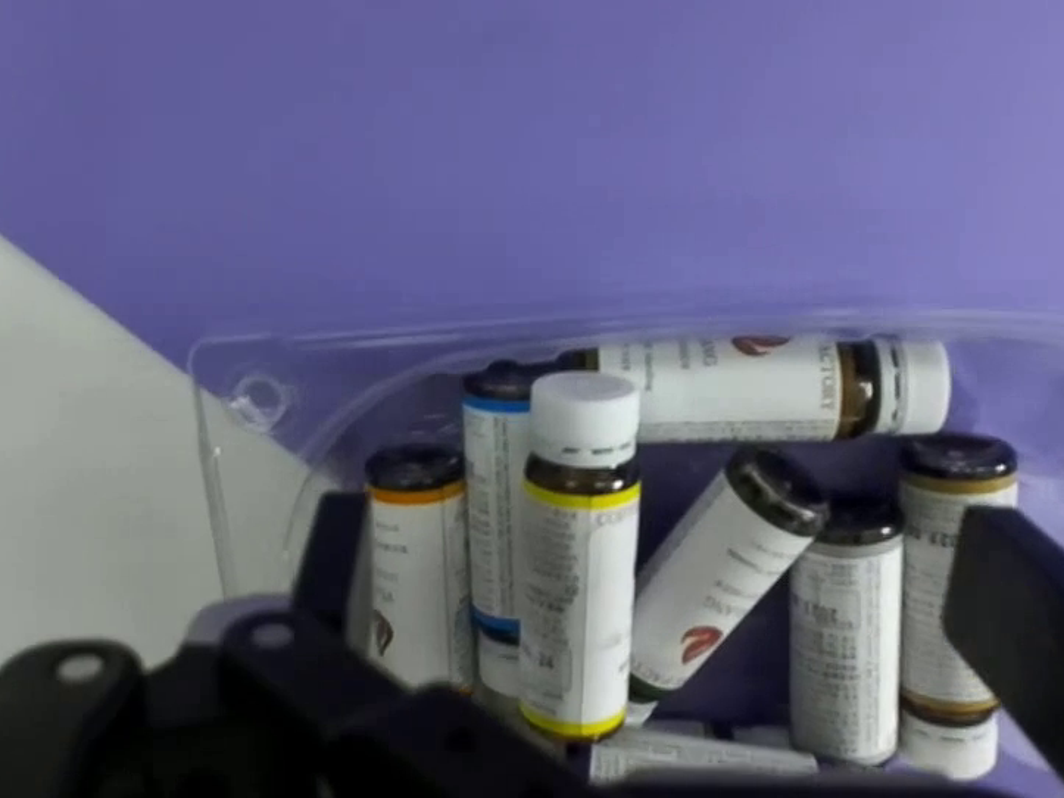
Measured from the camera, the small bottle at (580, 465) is 21.2 centimeters away.
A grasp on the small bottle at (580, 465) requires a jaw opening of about 2.3 centimeters.
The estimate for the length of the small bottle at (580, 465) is 7.8 centimeters.
